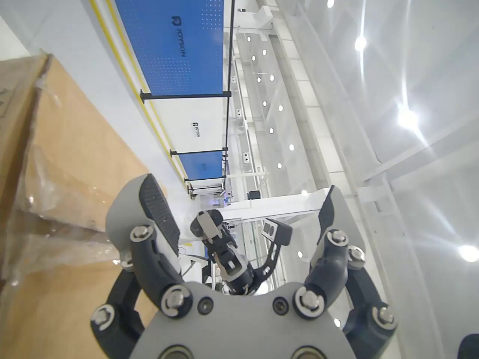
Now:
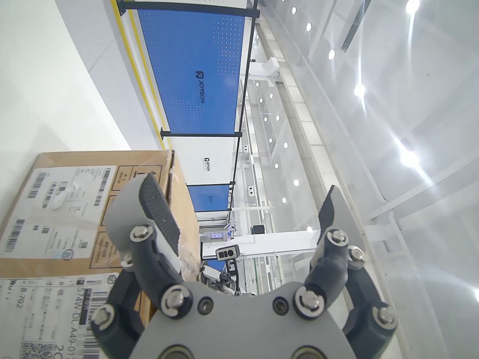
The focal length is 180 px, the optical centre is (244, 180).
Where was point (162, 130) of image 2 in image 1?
[142, 92]
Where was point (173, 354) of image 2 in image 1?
on the gripper
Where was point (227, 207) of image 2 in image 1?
[221, 175]
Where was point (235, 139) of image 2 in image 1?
[224, 99]
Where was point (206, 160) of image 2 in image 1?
[195, 124]
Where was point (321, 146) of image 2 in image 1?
[317, 107]
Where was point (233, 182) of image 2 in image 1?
[225, 148]
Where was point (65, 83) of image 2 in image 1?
out of view
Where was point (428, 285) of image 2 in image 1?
[416, 243]
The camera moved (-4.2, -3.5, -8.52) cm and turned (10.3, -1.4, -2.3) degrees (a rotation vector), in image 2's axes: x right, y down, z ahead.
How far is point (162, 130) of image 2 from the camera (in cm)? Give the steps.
In image 1: (142, 92)
Lens distortion: small
With the camera's turn undone = (142, 92) rotated by (-10.3, 1.4, 2.3) degrees = (157, 127)
Disparity in x = 157 − 162 = -5 px, too small to triangulate
Estimated depth ≈ 254.4 cm
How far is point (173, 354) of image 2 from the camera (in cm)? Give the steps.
In image 1: it moves with the camera, so can't triangulate
Estimated depth ≈ 5.0 cm
